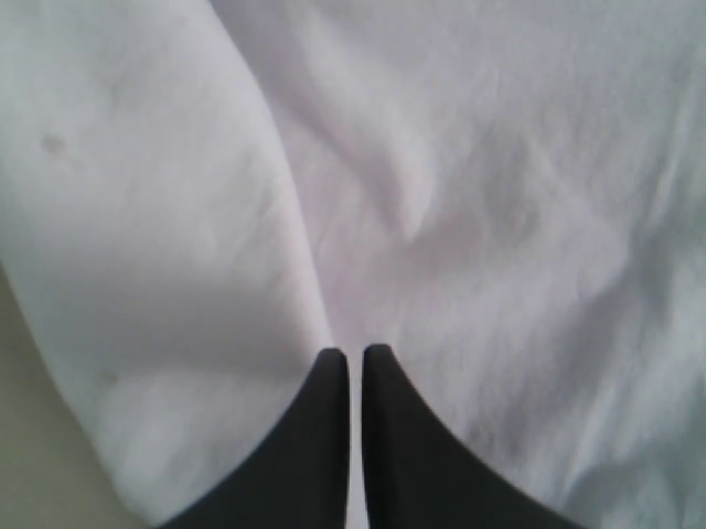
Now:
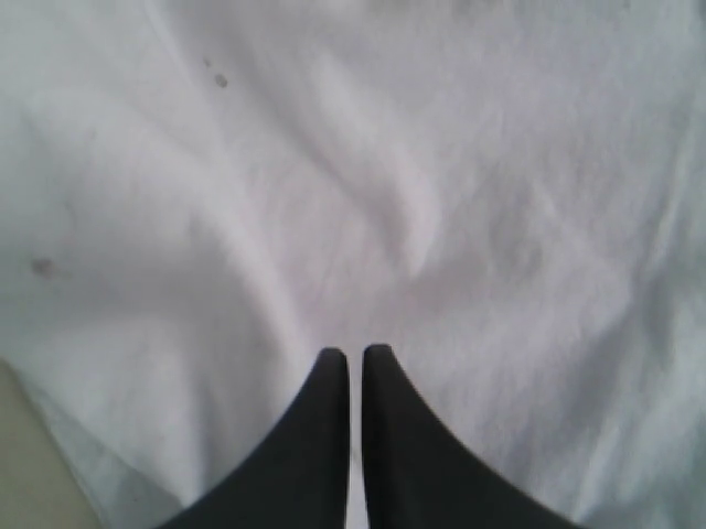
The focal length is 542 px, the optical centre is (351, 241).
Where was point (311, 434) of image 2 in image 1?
on the gripper
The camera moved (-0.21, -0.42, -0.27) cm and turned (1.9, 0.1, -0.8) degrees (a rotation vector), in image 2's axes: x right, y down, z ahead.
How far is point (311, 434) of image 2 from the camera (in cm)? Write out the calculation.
Match in image 1: it moves with the camera, so can't triangulate
Estimated depth ≈ 8.2 cm
